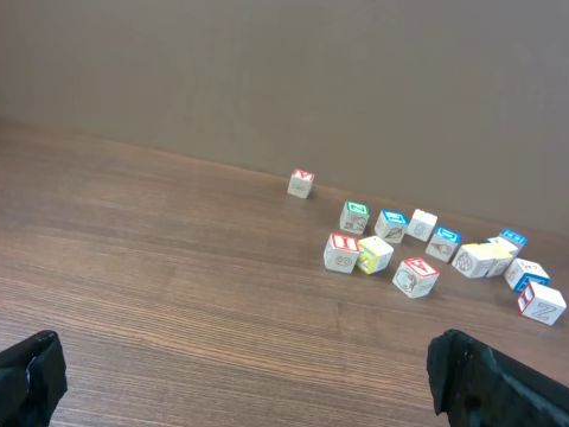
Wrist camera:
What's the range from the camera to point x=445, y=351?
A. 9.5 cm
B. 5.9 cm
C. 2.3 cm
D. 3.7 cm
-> A
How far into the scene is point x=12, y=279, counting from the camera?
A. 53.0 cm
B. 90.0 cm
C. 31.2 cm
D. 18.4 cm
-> C
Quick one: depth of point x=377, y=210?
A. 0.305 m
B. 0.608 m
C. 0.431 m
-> B
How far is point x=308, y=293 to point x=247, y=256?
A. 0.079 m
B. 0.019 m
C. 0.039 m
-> A
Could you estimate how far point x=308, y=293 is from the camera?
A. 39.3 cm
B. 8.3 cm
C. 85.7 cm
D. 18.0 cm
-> A
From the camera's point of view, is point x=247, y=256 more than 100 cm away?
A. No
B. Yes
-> A
